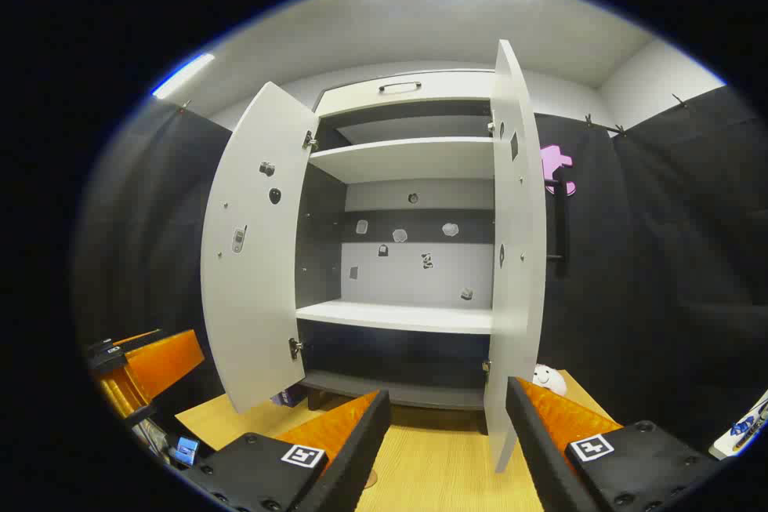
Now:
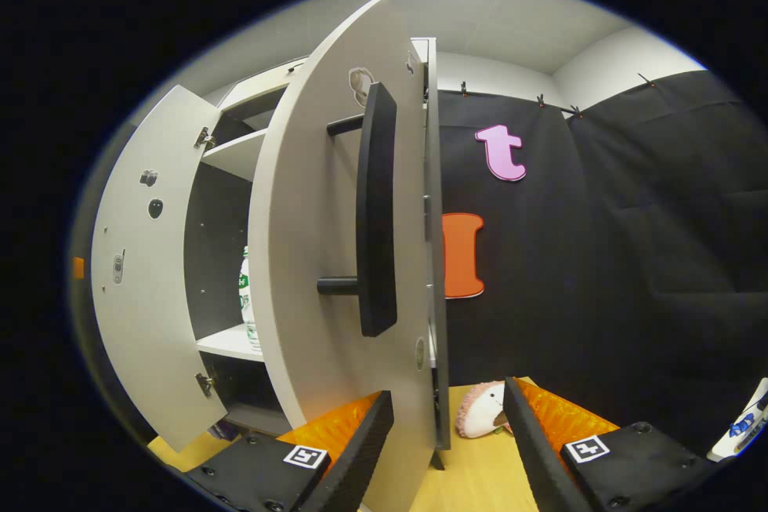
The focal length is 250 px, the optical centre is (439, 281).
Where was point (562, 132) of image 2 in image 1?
[608, 150]
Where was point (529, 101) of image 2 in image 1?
[579, 121]
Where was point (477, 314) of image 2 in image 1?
hidden
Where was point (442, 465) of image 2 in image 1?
[488, 432]
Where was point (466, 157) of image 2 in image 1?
hidden
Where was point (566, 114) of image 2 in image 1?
[611, 133]
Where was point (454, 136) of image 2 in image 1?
hidden
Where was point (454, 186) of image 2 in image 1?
hidden
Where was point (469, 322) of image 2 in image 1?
hidden
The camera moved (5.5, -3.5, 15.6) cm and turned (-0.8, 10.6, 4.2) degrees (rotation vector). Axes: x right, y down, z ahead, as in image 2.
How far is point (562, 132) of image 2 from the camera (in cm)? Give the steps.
Match in image 1: (608, 150)
Lens distortion: too large to triangulate
Estimated depth ≈ 80.9 cm
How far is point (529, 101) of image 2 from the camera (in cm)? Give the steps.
Match in image 1: (579, 121)
Lens distortion: too large to triangulate
Estimated depth ≈ 79.2 cm
